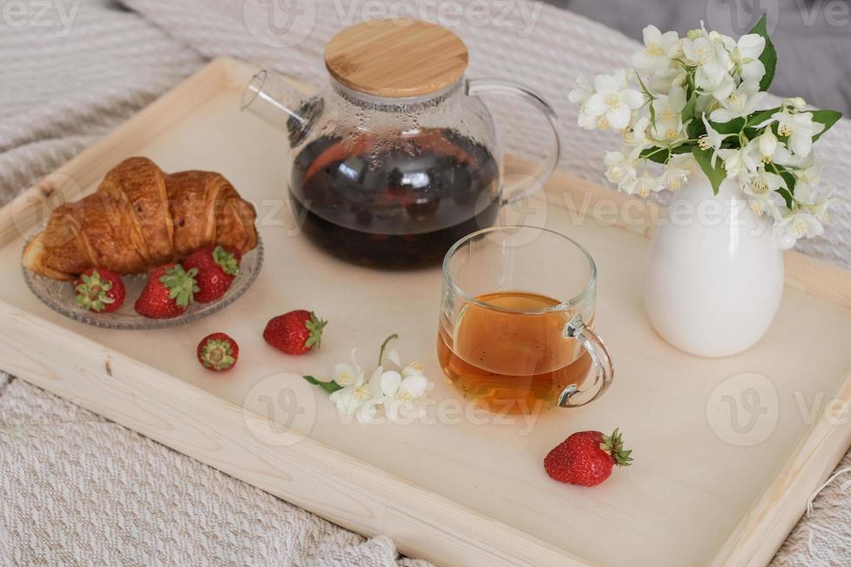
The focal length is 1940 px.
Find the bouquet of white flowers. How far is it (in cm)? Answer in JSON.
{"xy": [712, 126], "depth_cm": 109.3}
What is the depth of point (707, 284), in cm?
115.1
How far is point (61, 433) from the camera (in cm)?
117.4
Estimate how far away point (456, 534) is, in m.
1.07
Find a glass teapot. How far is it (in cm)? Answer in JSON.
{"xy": [396, 144], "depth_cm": 120.0}
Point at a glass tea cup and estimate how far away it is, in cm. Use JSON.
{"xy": [522, 320], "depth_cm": 111.4}
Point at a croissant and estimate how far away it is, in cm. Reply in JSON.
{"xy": [141, 222], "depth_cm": 120.8}
